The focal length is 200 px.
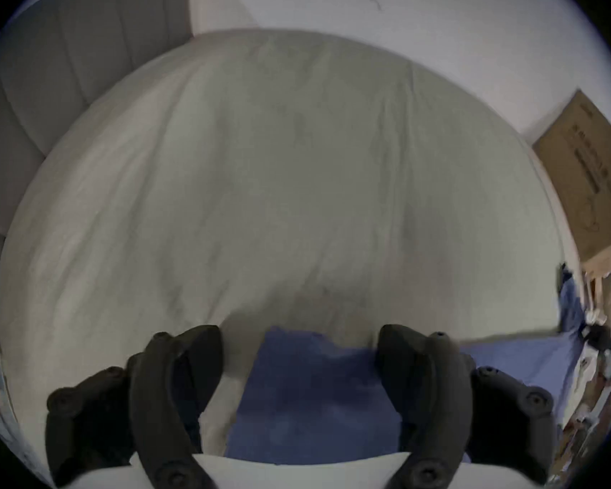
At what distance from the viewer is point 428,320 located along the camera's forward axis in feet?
0.39

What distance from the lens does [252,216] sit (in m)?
0.13

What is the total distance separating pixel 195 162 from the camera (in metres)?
0.14

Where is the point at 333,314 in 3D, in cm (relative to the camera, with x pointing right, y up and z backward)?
(1.6, -4.1, -11.3)

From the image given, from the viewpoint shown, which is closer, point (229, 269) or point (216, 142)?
point (229, 269)

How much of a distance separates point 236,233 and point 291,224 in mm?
36

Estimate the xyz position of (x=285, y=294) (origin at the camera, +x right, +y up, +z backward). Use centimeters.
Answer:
(-1.1, -2.9, -11.4)

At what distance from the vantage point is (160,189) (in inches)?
5.01

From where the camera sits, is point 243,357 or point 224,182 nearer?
point 243,357

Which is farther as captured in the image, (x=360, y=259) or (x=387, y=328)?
(x=360, y=259)

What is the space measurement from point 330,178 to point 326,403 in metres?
0.15

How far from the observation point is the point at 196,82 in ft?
0.63

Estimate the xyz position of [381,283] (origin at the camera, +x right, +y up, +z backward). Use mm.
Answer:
(49, -25, -124)

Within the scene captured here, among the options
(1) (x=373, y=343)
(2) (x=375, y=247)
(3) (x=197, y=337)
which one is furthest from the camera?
(2) (x=375, y=247)

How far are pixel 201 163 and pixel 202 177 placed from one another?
16mm

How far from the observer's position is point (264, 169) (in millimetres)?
145

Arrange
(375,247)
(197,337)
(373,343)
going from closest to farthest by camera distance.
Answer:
(197,337) → (373,343) → (375,247)

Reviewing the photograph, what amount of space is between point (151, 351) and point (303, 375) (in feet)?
0.26

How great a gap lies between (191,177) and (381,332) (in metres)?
0.17

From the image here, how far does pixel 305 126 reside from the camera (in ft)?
0.56

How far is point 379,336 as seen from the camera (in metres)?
0.11

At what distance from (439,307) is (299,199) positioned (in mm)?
128

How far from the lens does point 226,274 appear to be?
4.46 inches
